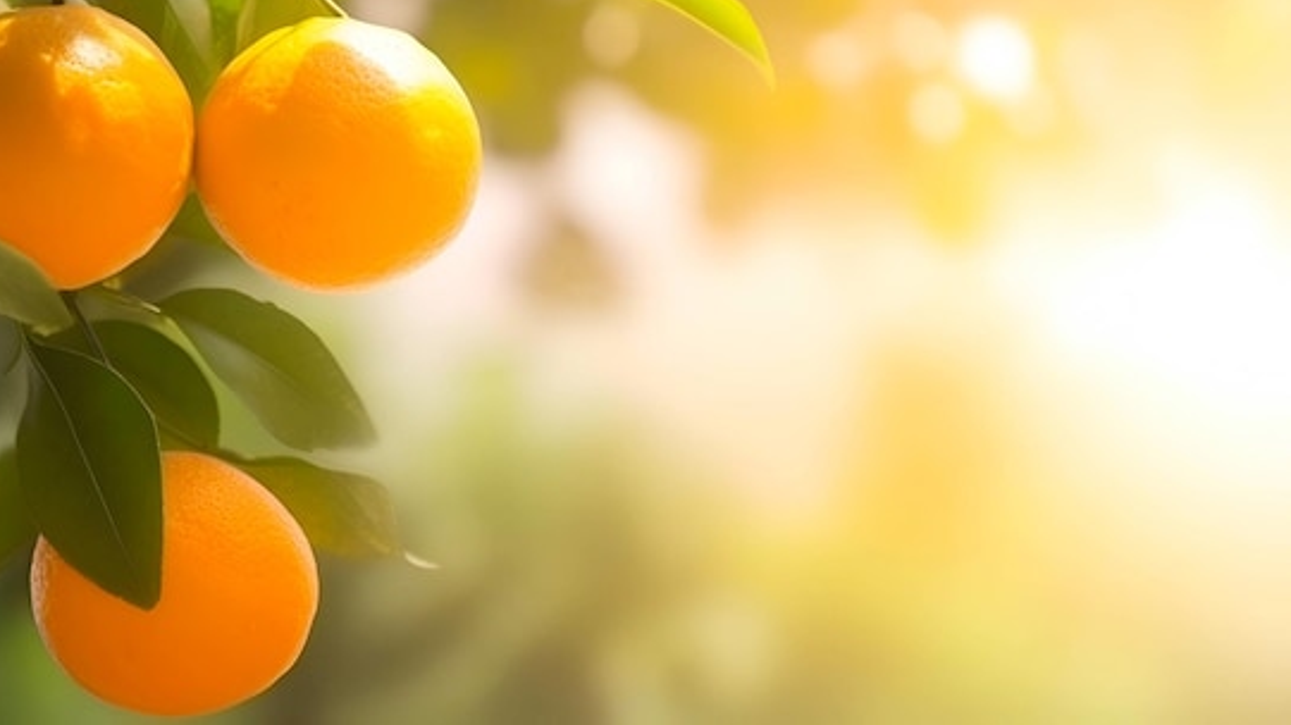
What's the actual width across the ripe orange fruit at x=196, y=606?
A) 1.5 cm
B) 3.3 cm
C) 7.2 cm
C) 7.2 cm
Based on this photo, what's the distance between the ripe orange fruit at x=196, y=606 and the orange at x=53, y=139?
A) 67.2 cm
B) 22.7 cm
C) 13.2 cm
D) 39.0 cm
C) 13.2 cm
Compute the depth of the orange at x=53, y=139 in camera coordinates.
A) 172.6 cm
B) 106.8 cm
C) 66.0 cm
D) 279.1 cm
C) 66.0 cm
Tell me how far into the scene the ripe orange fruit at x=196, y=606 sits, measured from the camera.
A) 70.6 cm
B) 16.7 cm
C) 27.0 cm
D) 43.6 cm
A) 70.6 cm
